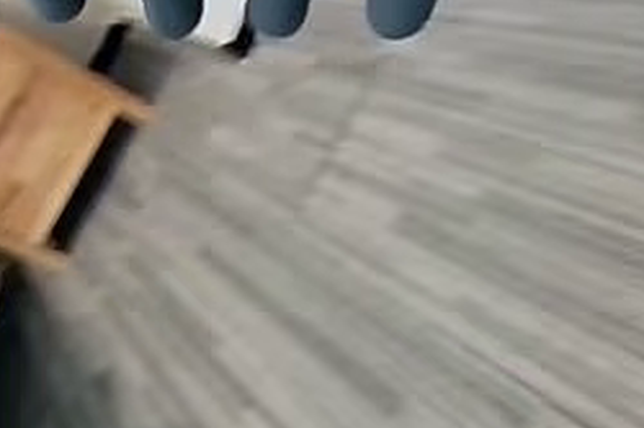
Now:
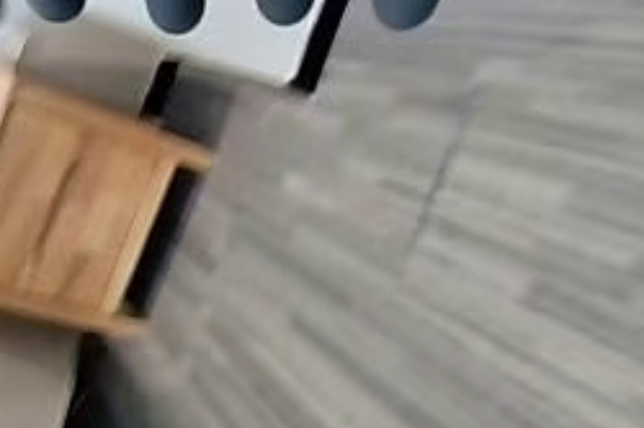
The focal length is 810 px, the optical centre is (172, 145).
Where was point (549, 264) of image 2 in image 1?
[415, 198]
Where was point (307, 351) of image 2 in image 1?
[210, 275]
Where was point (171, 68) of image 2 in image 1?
[120, 30]
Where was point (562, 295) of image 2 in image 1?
[422, 222]
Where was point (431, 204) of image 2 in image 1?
[331, 152]
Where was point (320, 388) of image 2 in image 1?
[217, 304]
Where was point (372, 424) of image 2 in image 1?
[256, 331]
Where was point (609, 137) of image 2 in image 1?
[475, 98]
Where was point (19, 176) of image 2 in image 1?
out of view
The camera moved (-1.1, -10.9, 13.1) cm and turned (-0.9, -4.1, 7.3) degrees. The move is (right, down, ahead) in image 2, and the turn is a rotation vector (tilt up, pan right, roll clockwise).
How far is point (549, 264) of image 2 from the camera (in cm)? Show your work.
In image 1: (415, 198)
Lens distortion: small
Corrected for the turn = (415, 198) rotated by (0.9, 4.1, -7.3) degrees = (483, 151)
Shift in y = 151 - 264 = -113 px
Pixels from centre = 151 - 145 = 6 px
Depth = (focal length * move down - pixels from centre * move ahead) / shift = (810 * (-10.9) - 6 * 13.1) / (-113) = (-8829 - 78.6) / (-113) = -8907.6 / (-113) = 78.8 cm
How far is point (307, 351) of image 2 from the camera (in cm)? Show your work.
In image 1: (210, 275)
Lens distortion: small
Corrected for the turn = (210, 275) rotated by (0.9, 4.1, -7.3) degrees = (284, 253)
Shift in y = 253 - 351 = -98 px
Pixels from centre = 253 - 145 = 108 px
Depth = (focal length * move down - pixels from centre * move ahead) / shift = (810 * (-10.9) - 108 * 13.1) / (-98) = (-8829 - 1414.8) / (-98) = -10243.8 / (-98) = 104.5 cm
